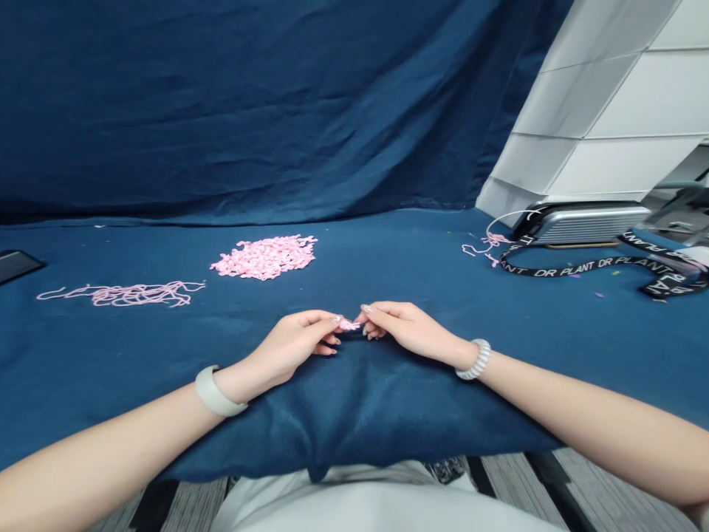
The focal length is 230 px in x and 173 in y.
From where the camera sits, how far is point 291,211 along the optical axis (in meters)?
0.635

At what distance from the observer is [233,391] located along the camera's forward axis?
204 mm

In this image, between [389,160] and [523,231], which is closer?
[523,231]

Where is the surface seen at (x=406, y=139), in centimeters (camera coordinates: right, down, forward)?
(11.7, -38.1, 53.2)

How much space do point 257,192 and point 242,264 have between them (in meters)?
0.307

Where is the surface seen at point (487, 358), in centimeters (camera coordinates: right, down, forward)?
(12.7, 11.8, 22.9)

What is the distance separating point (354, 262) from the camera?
1.557ft

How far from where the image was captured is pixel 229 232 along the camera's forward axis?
614 millimetres

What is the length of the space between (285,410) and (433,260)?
0.402 m

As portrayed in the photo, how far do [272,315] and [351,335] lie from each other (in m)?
0.126

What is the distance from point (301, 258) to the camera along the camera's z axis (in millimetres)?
474

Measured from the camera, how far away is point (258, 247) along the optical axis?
492mm

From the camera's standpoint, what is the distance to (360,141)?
53.7cm

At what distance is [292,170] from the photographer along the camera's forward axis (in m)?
0.576

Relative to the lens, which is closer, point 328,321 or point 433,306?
point 328,321

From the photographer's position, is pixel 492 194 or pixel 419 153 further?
pixel 492 194

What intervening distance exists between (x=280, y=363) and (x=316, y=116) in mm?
618

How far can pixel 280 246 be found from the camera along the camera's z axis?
1.640ft

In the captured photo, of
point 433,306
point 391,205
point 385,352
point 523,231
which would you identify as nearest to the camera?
point 385,352

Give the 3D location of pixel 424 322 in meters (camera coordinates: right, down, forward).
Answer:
(0.077, 0.082, 0.258)

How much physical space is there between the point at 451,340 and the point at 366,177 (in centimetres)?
52.5

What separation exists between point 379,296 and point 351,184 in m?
0.405

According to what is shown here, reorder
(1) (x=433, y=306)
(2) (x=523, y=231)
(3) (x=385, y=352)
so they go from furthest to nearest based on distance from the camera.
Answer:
1. (2) (x=523, y=231)
2. (1) (x=433, y=306)
3. (3) (x=385, y=352)
